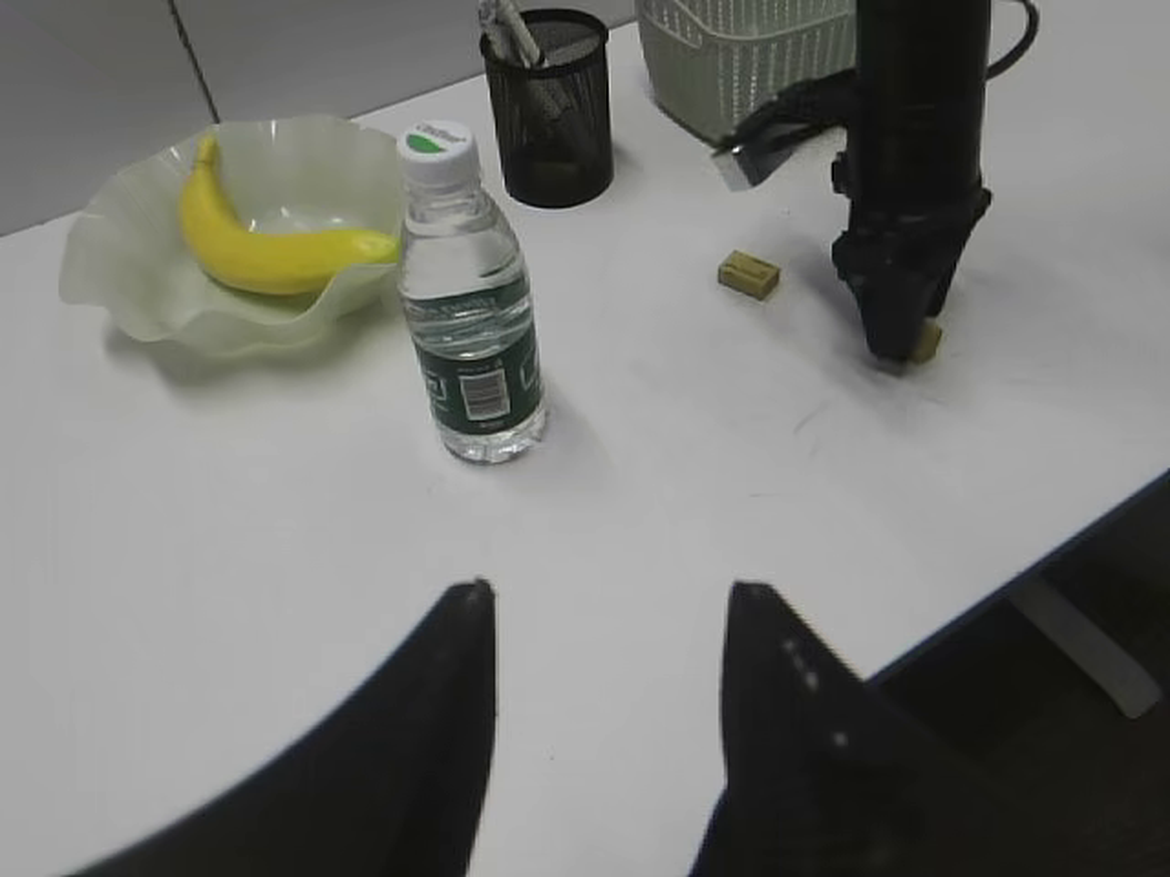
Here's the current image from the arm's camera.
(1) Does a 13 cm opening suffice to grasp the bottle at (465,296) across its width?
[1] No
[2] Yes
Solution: [2] Yes
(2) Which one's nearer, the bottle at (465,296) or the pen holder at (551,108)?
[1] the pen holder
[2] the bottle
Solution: [2] the bottle
